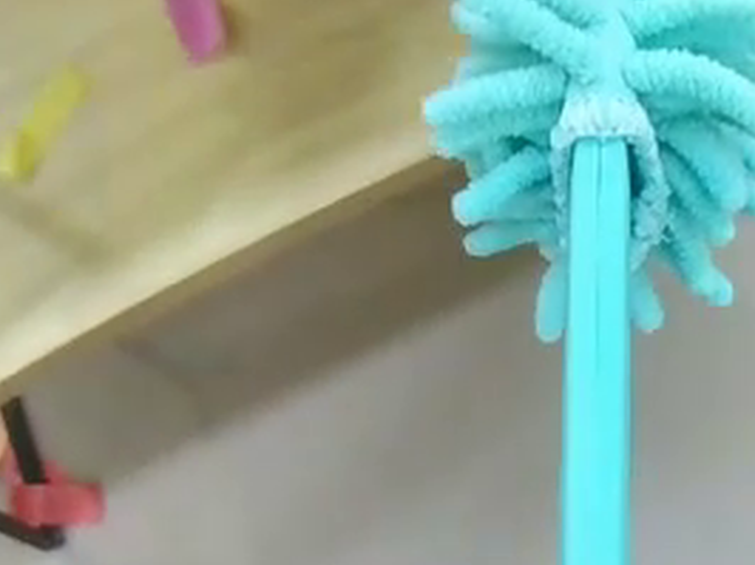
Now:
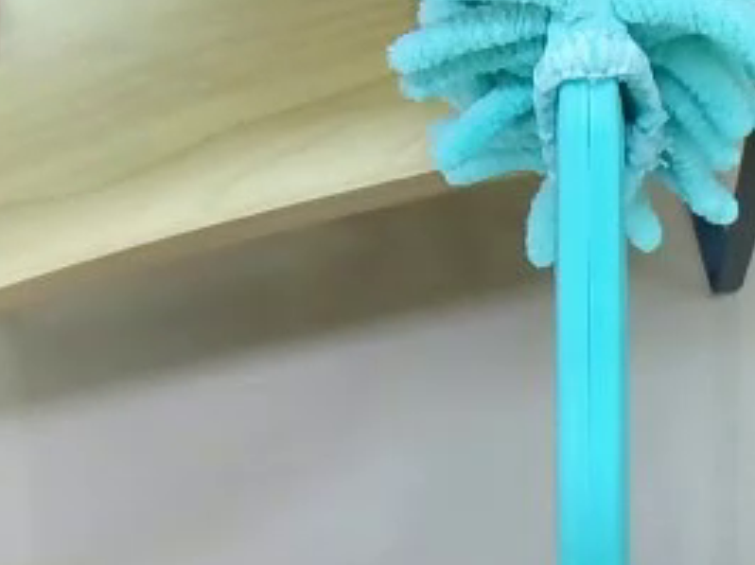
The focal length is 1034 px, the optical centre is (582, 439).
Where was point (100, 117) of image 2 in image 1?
[375, 73]
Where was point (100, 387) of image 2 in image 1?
[276, 392]
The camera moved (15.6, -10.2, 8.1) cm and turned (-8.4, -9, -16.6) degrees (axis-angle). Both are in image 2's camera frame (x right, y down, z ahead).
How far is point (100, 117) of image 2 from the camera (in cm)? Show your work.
In image 1: (375, 73)
Lens distortion: too large to triangulate
Depth ≈ 24.9 cm
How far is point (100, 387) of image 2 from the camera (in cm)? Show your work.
In image 1: (276, 392)
Lens distortion: too large to triangulate
Depth ≈ 40.8 cm
